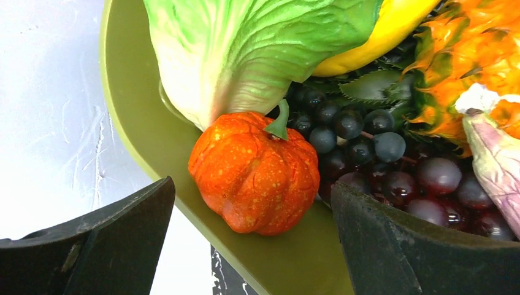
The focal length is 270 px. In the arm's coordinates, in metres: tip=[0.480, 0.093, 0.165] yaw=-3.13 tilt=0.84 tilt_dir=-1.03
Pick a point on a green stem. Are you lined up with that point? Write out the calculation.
Green stem: pixel (276, 128)
Spot straight below the gripper: (251, 183)
Offset right in the picture ≈ 0.008 m
Offset up in the picture ≈ 0.030 m
Picture right, in the arm's axes = (cos(yaw), sin(yaw)) = (cos(-3.13), sin(-3.13)) = (-1.000, -0.012)
Picture up, in the arm's axes = (-sin(yaw), cos(yaw)) = (0.012, -1.000)
Move = offset right · picture right + offset up · picture up = 0.008 · (-1.000, -0.012) + 0.030 · (0.012, -1.000) = (-0.008, -0.030) m
Goal = tip + move = (0.480, 0.093) + (-0.008, -0.030) = (0.472, 0.063) m
Length of the move = √((-0.008)² + (-0.030)²) = 0.031 m
Lined up (within 0.02 m)? 0.031 ≥ 0.02, so no
